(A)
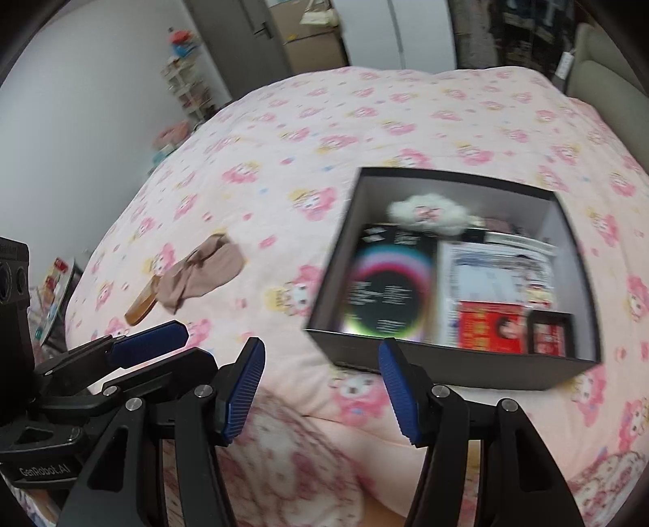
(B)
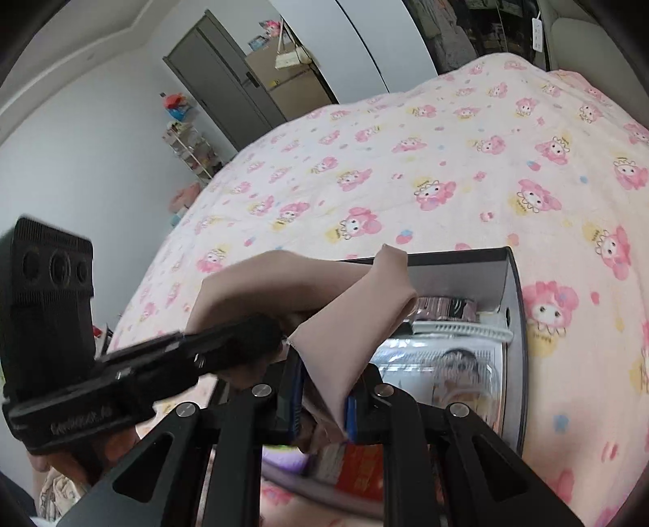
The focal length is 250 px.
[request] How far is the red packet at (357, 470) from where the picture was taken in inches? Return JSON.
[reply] {"estimate_in": 7.2}
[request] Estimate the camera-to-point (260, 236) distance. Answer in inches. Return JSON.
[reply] {"estimate_in": 23.0}
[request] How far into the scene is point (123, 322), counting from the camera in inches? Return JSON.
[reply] {"estimate_in": 29.3}
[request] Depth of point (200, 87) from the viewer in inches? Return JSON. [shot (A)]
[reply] {"estimate_in": 68.0}
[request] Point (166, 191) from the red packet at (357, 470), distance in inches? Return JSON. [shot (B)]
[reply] {"estimate_in": 102.9}
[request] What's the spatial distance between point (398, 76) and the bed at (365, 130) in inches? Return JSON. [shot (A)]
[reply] {"estimate_in": 20.7}
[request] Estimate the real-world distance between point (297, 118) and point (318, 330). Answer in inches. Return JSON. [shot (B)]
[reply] {"estimate_in": 86.8}
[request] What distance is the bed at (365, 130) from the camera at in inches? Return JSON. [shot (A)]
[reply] {"estimate_in": 21.5}
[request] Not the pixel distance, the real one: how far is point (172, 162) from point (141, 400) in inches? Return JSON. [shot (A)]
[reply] {"estimate_in": 40.7}
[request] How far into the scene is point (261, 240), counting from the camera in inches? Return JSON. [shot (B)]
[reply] {"estimate_in": 22.5}
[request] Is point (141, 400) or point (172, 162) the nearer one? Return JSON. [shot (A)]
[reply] {"estimate": "point (141, 400)"}
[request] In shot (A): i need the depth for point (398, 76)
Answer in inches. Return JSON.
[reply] {"estimate_in": 29.0}
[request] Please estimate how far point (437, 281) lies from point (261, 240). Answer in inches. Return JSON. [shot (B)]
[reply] {"estimate_in": 16.9}
